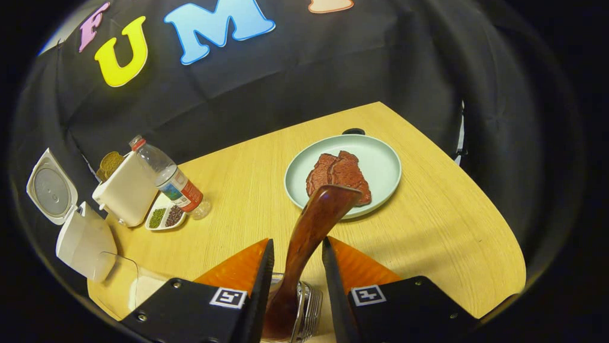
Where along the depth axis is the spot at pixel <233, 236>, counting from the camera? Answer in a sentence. The distance from the camera to the spot at pixel <233, 236> is 306 millimetres.
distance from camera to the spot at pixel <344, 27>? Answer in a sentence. Measured from the camera, the spot at pixel <344, 27> is 443 millimetres away.
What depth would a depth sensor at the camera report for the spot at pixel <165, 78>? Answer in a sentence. From the look of it, the spot at pixel <165, 78> is 485 millimetres from the camera.
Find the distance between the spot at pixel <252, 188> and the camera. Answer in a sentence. The spot at pixel <252, 188> has a depth from the camera of 392 millimetres.
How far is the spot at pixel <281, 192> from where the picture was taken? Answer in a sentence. Along the camera's viewing axis, the spot at pixel <281, 192> is 360 millimetres out.
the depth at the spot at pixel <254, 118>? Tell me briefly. The depth at the spot at pixel <254, 118> is 640 millimetres.
